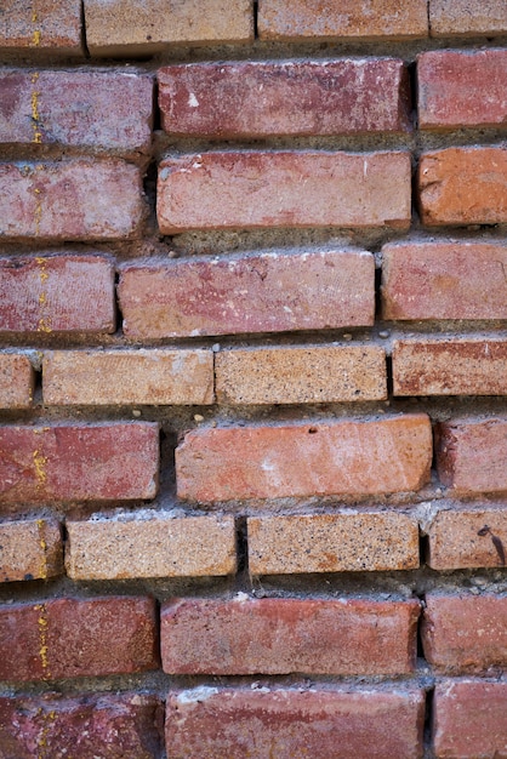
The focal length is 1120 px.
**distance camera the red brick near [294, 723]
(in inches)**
Depth: 37.6in.

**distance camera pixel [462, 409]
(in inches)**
Depth: 38.9in.

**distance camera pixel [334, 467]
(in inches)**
Depth: 38.1in.

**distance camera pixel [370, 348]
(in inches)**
Depth: 38.2in.

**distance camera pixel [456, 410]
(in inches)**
Depth: 38.9in.

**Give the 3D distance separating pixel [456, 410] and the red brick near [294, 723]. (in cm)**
I'd say 30.5cm.

